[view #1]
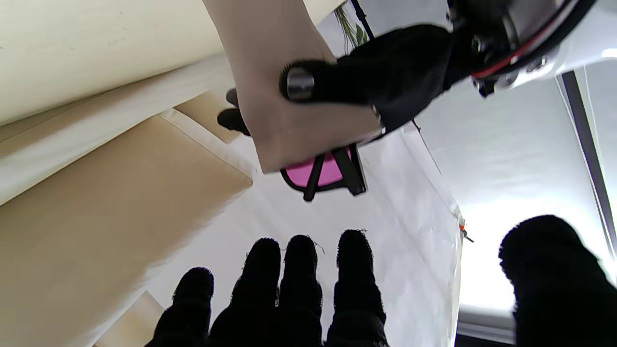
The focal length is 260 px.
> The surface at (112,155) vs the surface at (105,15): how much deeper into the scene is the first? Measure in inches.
5.5 in
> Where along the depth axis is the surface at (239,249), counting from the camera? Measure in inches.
18.5 in
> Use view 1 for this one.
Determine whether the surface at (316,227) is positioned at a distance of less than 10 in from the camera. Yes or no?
no
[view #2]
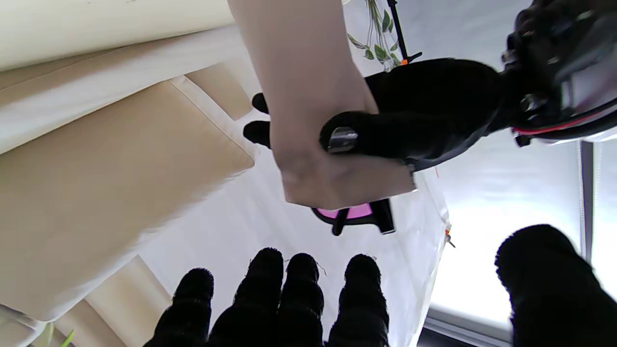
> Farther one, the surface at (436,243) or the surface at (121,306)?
the surface at (436,243)
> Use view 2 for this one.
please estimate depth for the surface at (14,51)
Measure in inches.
11.4 in
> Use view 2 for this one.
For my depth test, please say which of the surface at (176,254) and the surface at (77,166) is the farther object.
the surface at (176,254)
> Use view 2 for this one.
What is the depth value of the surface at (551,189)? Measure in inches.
41.5 in
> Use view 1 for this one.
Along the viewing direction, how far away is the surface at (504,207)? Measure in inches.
47.3 in
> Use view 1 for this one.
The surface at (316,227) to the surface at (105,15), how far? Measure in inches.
18.9 in
